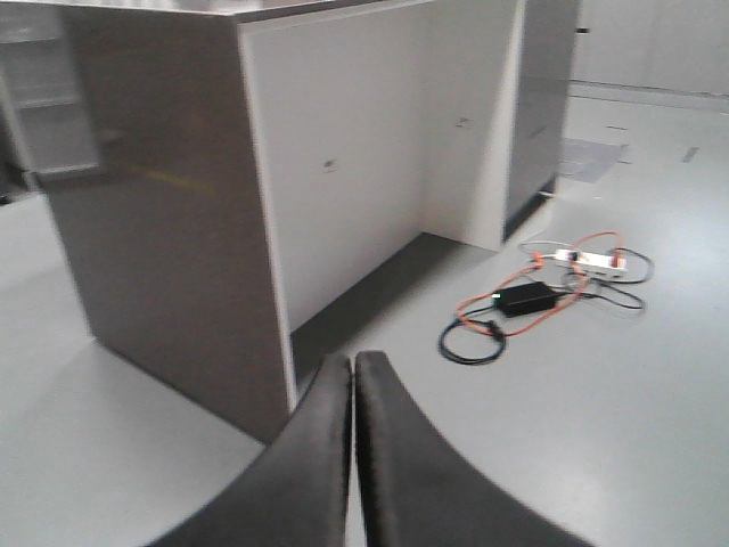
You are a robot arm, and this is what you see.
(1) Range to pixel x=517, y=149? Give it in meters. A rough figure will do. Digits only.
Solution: 1.94
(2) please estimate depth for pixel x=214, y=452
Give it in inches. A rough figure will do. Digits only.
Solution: 50
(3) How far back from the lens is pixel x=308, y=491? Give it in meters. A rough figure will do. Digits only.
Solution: 0.07
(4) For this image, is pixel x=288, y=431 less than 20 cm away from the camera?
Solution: Yes
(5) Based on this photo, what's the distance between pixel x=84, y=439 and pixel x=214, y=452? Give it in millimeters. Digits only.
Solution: 316
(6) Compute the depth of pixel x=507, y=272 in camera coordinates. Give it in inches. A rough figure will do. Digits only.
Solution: 75
